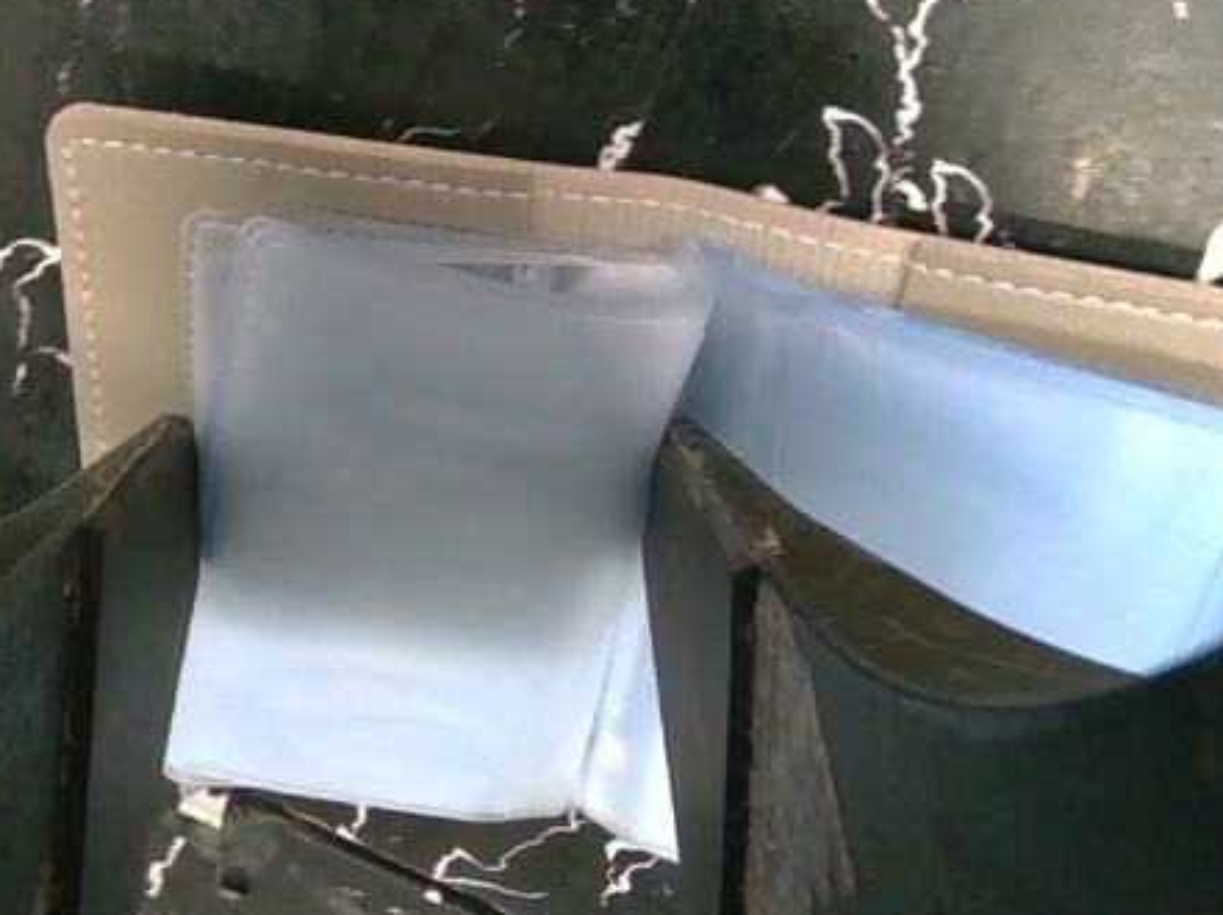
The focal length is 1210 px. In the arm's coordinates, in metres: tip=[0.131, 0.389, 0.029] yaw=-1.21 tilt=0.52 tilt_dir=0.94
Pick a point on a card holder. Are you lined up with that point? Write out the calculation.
Card holder: at (1027, 461)
Where the gripper would land: (421, 445)
Offset right in the image ≈ 0.070 m
Offset up in the image ≈ 0.007 m
Image right, in the arm's axes = (cos(yaw), sin(yaw)) = (cos(-1.21), sin(-1.21)) = (0.353, -0.936)
Image up, in the arm's axes = (-sin(yaw), cos(yaw)) = (0.936, 0.353)
Move = offset right × image right + offset up × image up = 0.070 × (0.353, -0.936) + 0.007 × (0.936, 0.353) = (0.031, -0.063) m
Target = tip + move = (0.131, 0.389) + (0.031, -0.063) = (0.162, 0.326) m
Length of the move = √(0.031² + (-0.063)²) = 0.070 m
Lined up (within 0.02 m)? 0.070 ≥ 0.02, so no
